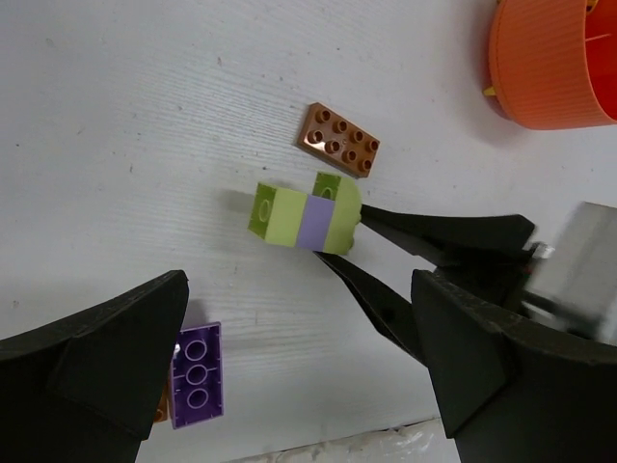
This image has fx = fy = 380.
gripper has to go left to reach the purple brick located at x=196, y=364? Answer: Yes.
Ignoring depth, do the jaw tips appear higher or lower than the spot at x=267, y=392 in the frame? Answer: Higher.
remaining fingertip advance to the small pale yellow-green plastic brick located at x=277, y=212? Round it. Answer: Around 2 inches.
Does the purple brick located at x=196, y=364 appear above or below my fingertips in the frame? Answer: Below.
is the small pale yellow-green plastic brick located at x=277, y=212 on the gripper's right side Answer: No.
